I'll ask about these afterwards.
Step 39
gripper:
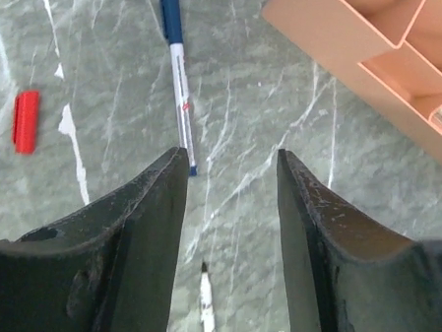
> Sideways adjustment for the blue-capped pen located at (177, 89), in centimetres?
4.9 centimeters to the left to line up with the blue-capped pen located at (177, 89).
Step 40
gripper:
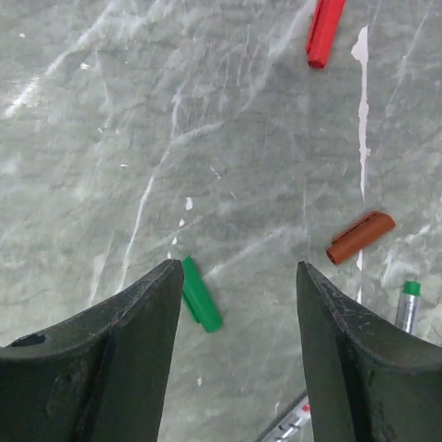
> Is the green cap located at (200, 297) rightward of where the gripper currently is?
No.
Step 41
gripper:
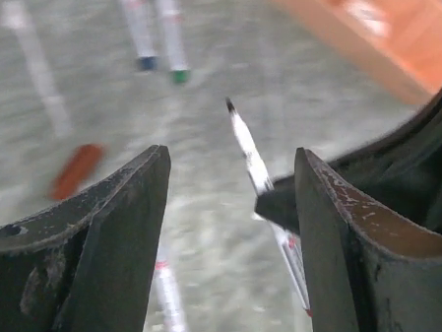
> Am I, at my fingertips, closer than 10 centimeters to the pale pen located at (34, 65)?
No.
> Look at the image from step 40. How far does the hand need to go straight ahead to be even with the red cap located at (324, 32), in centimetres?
Approximately 14.2 centimeters.
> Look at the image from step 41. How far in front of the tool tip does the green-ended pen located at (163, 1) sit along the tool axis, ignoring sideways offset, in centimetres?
The green-ended pen located at (163, 1) is 20.5 centimeters ahead.
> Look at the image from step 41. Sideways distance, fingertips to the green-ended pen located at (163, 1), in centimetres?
6.5 centimeters to the left to line up with the green-ended pen located at (163, 1).
